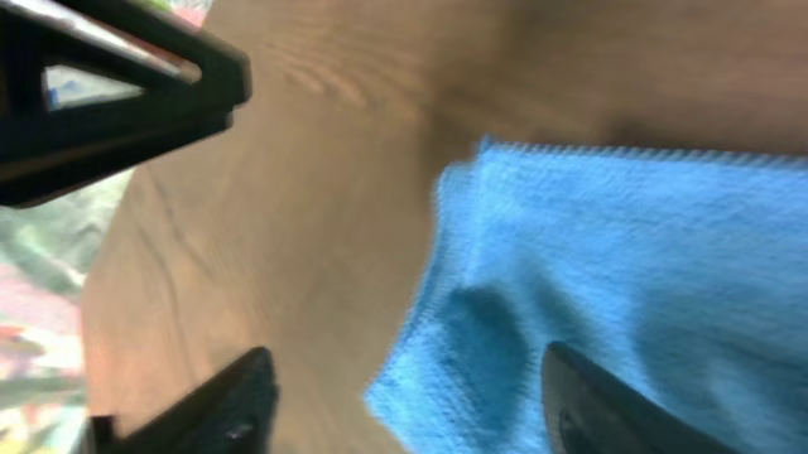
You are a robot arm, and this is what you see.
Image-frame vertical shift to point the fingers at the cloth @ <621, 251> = Up
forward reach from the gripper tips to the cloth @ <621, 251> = 2 cm
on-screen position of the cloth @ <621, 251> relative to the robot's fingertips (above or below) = Above
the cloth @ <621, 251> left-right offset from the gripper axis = 6 cm right
